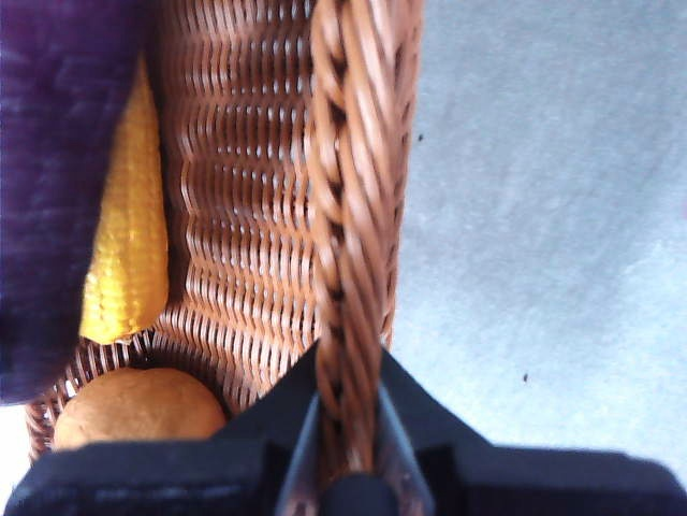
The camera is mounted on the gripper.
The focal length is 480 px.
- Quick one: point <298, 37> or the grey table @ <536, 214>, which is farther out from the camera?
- The grey table @ <536, 214>.
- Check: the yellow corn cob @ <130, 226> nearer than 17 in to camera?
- Yes.
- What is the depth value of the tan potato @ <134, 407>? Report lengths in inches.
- Roughly 7.5 in.
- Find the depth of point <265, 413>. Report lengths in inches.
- Roughly 3.5 in.
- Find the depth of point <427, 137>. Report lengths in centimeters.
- Roughly 30.6 cm.
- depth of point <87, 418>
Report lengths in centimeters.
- Roughly 18.8 cm.
